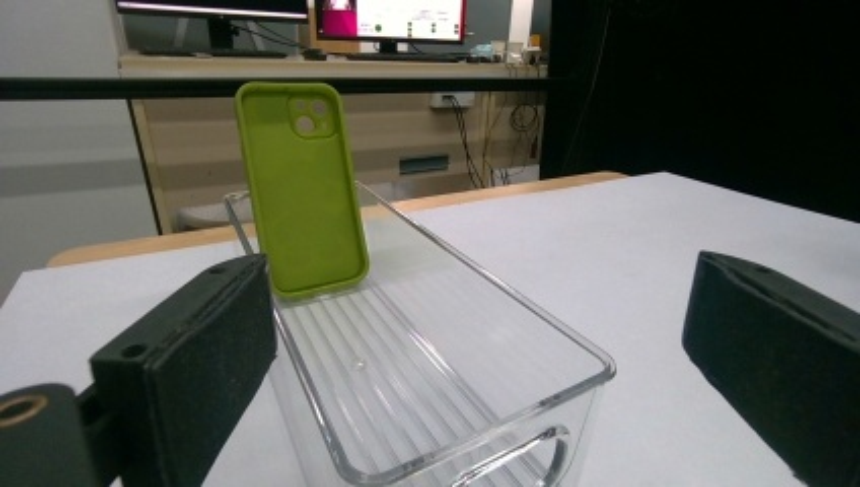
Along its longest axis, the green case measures 0.153 m.
